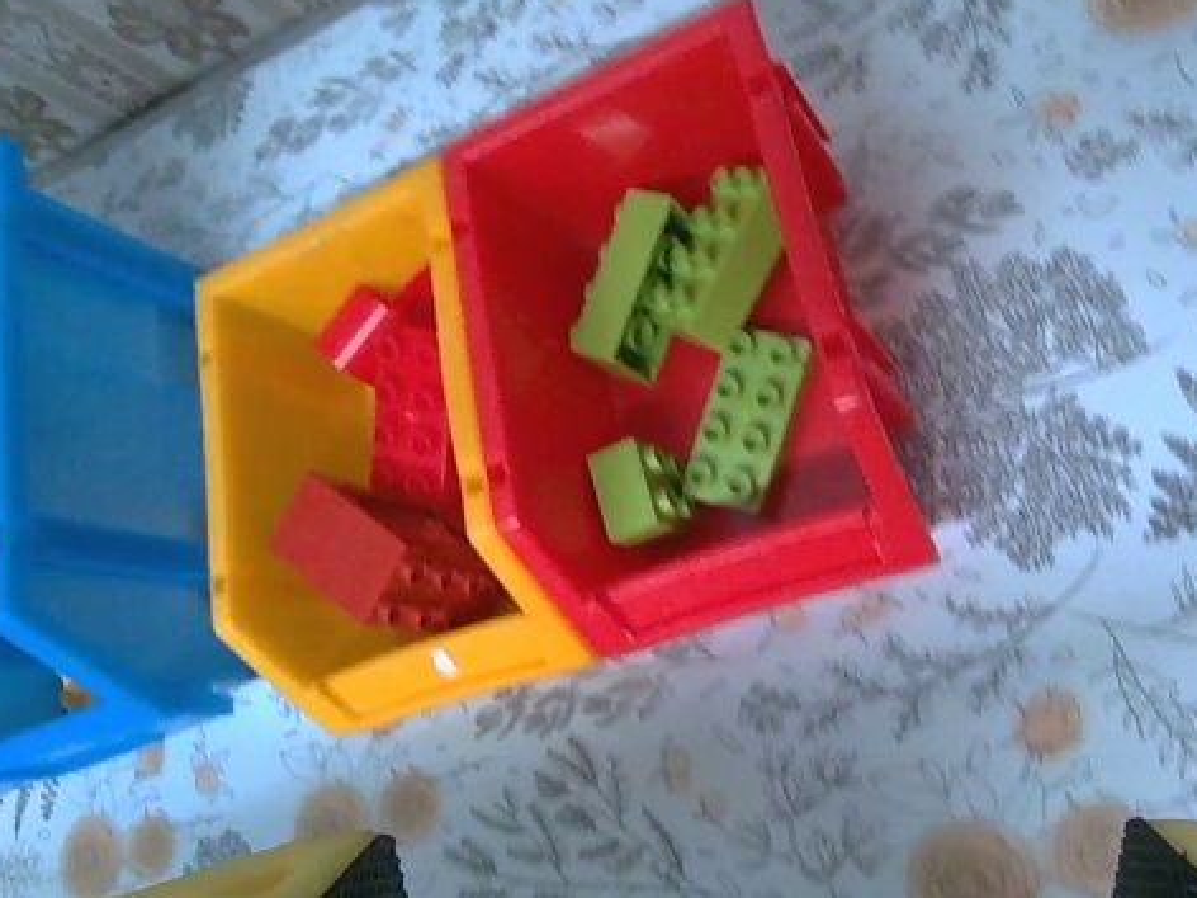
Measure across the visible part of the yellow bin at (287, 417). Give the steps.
Actual size ≈ 18.0 cm
Edge pixels: (279, 242), (425, 707)
Size in the image = sqrt((425 - 279)^2 + (707 - 242)^2) = 487 px
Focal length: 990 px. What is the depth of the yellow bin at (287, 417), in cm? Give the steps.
Depth = focal length * actual size / size in the image = 990 * 18.0 / 487 = 36.6 cm
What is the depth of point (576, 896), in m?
0.356
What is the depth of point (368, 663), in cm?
35.7
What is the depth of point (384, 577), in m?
0.333
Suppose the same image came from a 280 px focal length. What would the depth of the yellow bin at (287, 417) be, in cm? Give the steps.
Depth = focal length * actual size / size in the image = 280 * 18.0 / 487 = 10.3 cm
